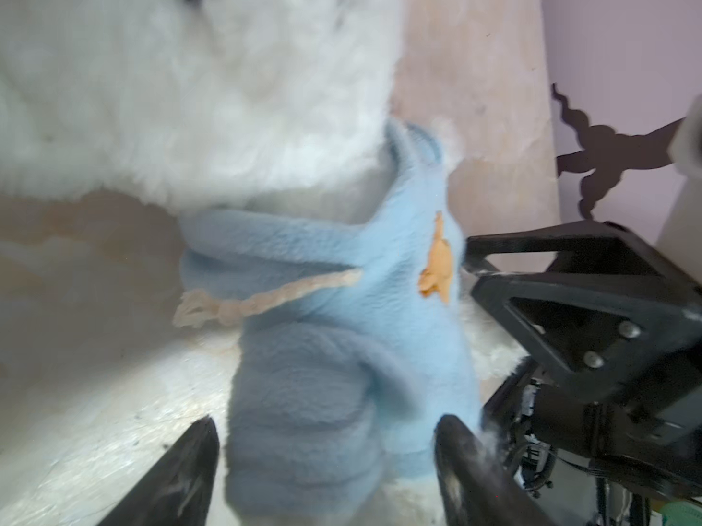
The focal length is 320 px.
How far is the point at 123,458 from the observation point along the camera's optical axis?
13.0cm

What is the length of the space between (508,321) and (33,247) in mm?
208

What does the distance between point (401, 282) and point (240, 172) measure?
54 millimetres

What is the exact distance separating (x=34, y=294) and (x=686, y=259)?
0.944ft

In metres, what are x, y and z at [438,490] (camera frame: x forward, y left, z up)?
(0.114, -0.029, -0.072)

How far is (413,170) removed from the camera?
9.6 centimetres

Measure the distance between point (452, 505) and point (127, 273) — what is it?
140mm

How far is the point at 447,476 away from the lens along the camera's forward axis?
92mm

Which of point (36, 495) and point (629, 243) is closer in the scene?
point (36, 495)

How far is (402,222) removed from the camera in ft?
0.30

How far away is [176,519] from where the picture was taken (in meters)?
0.07

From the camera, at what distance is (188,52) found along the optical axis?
66mm

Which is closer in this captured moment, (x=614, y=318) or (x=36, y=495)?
(x=36, y=495)

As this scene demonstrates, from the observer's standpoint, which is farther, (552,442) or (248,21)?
(552,442)

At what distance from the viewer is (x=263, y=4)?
0.211ft

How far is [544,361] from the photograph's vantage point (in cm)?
17.5

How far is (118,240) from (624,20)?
72.5cm

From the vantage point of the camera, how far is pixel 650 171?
54.2 centimetres

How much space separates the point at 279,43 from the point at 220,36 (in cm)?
1.3

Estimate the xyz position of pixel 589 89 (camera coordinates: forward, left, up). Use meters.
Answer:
(0.563, -0.394, 0.271)

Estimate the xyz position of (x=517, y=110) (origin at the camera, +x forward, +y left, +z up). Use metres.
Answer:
(0.443, -0.219, 0.190)

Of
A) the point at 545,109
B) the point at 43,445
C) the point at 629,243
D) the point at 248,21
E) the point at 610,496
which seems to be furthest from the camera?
the point at 610,496

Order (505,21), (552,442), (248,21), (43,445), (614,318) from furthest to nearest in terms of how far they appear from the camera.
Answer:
1. (505,21)
2. (552,442)
3. (614,318)
4. (43,445)
5. (248,21)
